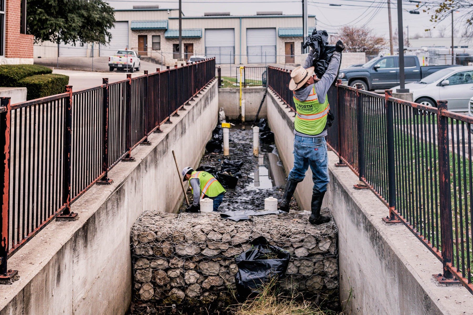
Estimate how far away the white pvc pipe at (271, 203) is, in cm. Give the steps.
Endpoints: (270, 196), (270, 210)
Real span ≈ 20.7 cm
Span in the image = 210 - 196 = 14 px
Focal length ≈ 510 px
Distance from the camera = focal length * real span / span in the image = 510 * 20.7 / 14 = 754.1 cm
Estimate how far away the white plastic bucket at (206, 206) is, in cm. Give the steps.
Endpoints: (206, 197), (206, 212)
Real span ≈ 23.4 cm
Span in the image = 212 - 197 = 15 px
Distance from the camera = focal length * real span / span in the image = 510 * 23.4 / 15 = 795.6 cm
